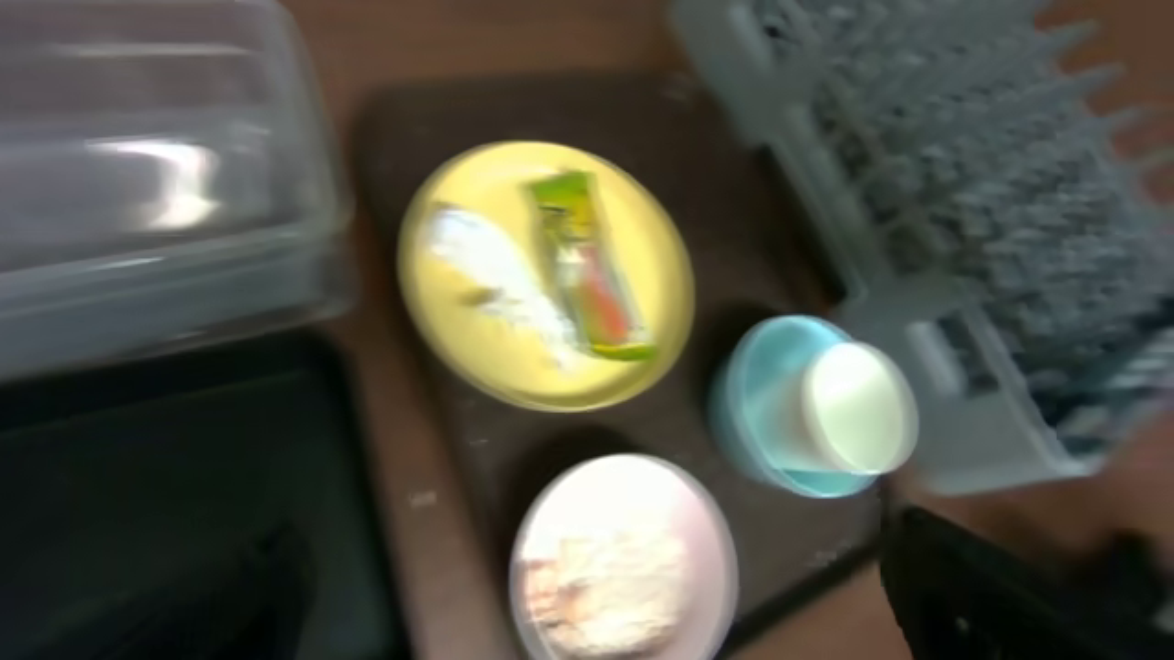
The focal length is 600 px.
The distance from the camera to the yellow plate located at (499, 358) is 36.3 cm.
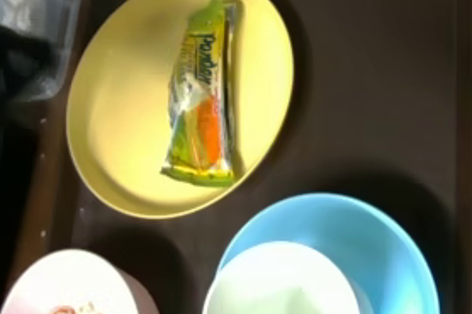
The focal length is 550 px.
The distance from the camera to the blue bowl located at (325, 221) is 31.3 cm.
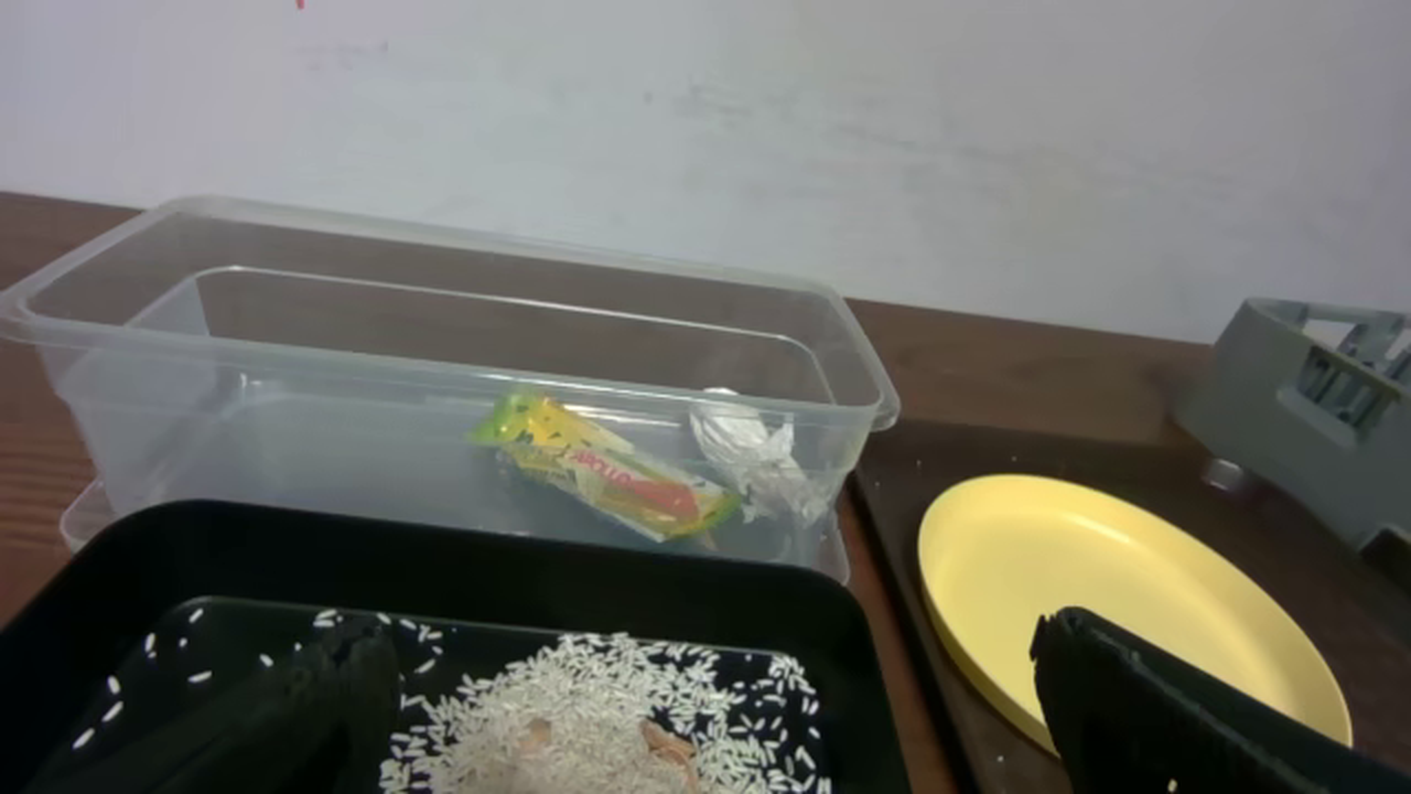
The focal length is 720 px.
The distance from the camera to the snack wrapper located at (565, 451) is 26.9 cm.
